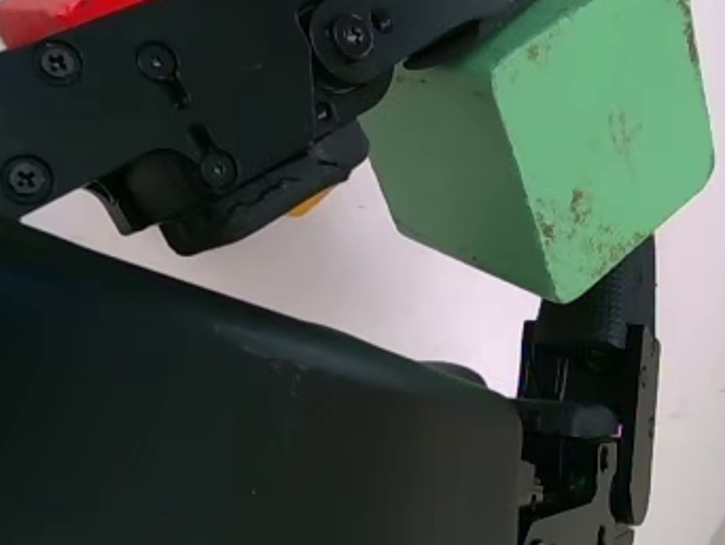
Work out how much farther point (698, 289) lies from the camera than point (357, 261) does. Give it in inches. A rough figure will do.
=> about 10 inches
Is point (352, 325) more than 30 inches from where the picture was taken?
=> no
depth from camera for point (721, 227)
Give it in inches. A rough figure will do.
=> about 25 inches
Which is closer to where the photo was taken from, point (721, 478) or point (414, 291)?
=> point (414, 291)
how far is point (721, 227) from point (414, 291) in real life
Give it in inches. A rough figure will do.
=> about 14 inches
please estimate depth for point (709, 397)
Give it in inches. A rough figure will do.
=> about 27 inches
